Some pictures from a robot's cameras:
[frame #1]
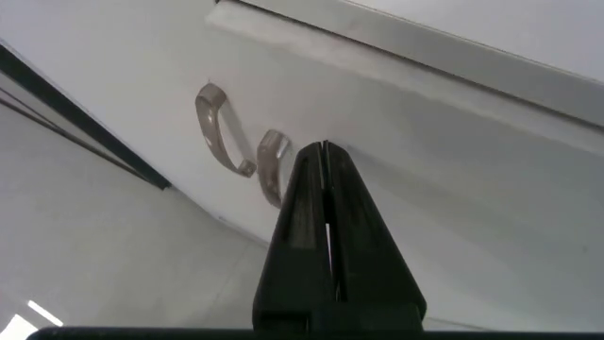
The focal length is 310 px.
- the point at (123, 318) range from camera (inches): 30.8
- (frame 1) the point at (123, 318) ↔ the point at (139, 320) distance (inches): 1.7
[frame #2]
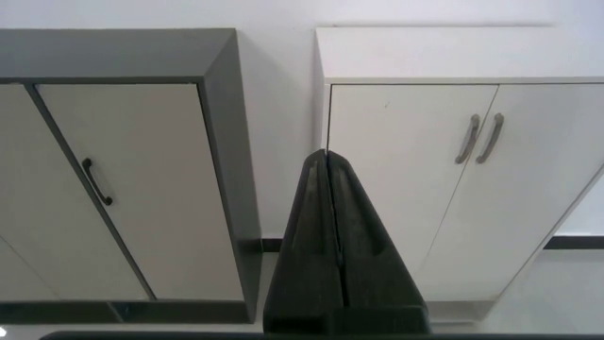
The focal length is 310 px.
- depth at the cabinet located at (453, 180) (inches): 21.3
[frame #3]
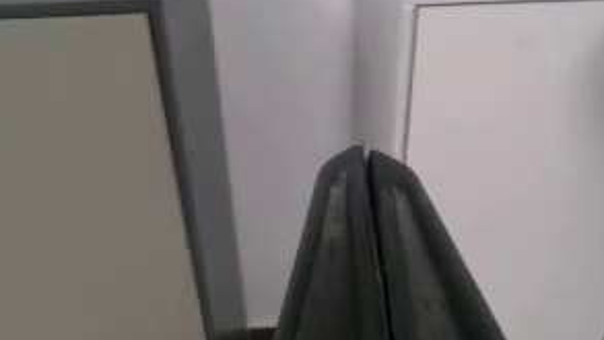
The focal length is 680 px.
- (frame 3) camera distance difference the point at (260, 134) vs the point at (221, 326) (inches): 5.1
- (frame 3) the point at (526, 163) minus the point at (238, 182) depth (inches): -13.6
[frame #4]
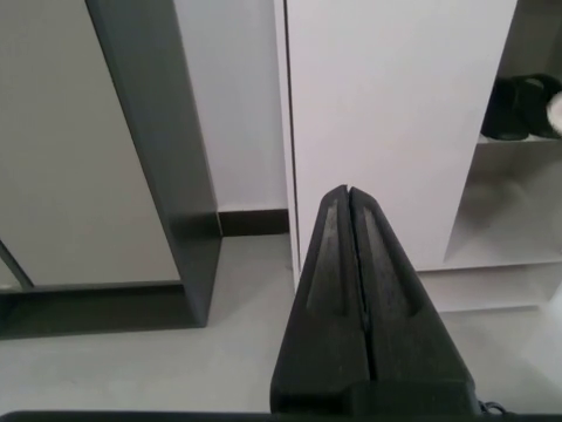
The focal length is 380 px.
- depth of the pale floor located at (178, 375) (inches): 26.2
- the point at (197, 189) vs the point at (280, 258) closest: point at (197, 189)
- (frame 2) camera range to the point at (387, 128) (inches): 18.5
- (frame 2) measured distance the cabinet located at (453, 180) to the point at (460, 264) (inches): 11.8
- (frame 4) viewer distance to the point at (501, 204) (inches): 28.8
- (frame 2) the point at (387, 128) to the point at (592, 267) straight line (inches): 44.1
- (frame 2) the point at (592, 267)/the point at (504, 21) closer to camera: point at (504, 21)
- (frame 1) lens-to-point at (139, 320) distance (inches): 30.6
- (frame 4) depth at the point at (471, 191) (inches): 30.3
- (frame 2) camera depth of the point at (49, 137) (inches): 18.9
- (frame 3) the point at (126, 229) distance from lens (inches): 24.4
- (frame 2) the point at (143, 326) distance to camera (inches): 35.4
